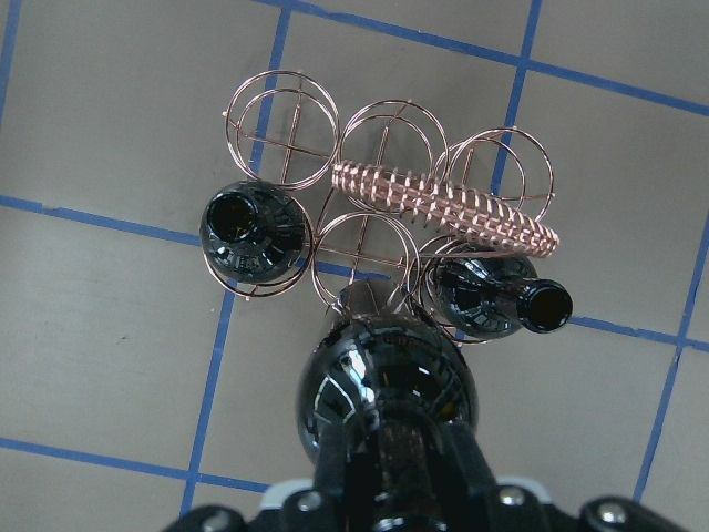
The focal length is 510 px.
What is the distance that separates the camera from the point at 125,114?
19.05 inches

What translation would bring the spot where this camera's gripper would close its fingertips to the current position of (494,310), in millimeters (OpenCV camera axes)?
(74, -29, 166)

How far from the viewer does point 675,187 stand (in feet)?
1.730

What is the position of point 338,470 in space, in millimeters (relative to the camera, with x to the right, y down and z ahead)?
(-6, 52, 128)

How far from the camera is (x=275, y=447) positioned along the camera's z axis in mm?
527

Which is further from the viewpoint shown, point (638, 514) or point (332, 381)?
point (332, 381)

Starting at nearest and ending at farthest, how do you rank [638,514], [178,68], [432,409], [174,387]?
[638,514], [432,409], [178,68], [174,387]

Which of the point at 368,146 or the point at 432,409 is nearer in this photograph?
the point at 432,409

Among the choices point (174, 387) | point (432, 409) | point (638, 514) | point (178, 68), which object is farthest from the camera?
point (174, 387)

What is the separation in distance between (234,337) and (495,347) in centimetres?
26.8

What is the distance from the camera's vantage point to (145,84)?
0.482 metres

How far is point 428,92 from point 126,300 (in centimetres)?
35.9

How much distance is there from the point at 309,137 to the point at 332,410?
37.0 cm

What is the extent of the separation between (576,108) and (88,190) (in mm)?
485

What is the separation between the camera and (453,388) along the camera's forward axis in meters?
0.175

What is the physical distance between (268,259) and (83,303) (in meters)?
0.271

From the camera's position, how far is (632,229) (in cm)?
52.9

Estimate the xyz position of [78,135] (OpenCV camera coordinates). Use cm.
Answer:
(-26.8, -12.0, 48.3)

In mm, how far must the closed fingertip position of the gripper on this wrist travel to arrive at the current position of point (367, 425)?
21

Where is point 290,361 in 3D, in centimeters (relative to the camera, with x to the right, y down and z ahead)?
(-7.1, 10.1, 51.9)

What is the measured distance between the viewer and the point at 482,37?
49.9cm

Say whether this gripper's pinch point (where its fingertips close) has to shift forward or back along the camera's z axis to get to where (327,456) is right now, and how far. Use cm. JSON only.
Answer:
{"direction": "back", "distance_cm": 2.4}

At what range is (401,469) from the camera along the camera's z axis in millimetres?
122

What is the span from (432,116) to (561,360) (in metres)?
0.285

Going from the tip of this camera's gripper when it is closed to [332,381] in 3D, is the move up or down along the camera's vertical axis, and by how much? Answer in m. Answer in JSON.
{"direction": "up", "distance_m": 0.019}

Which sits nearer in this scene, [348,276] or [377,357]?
[377,357]

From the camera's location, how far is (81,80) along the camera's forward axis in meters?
0.478
